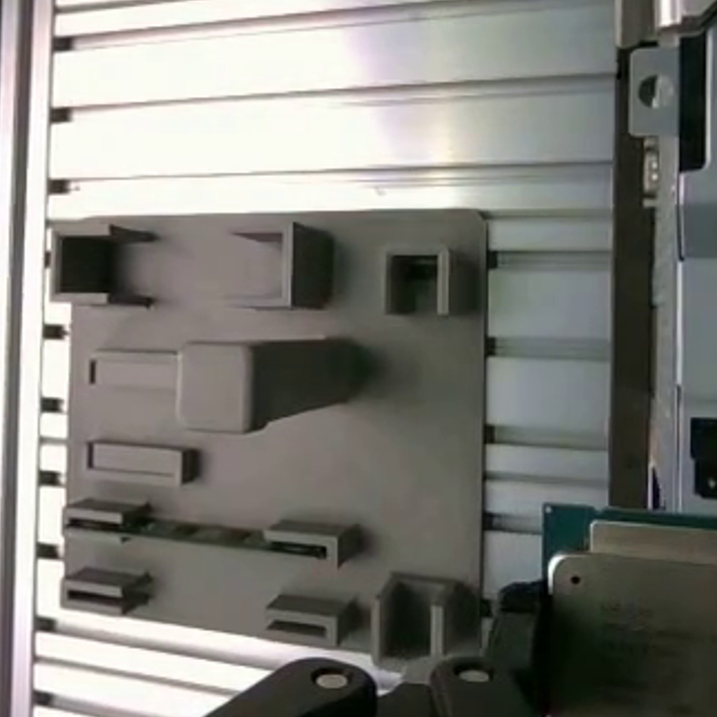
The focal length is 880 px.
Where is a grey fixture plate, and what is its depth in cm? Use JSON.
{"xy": [382, 465], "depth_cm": 36.7}
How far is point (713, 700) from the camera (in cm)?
14.6
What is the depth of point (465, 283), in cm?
35.6
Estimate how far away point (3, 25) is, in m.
0.44
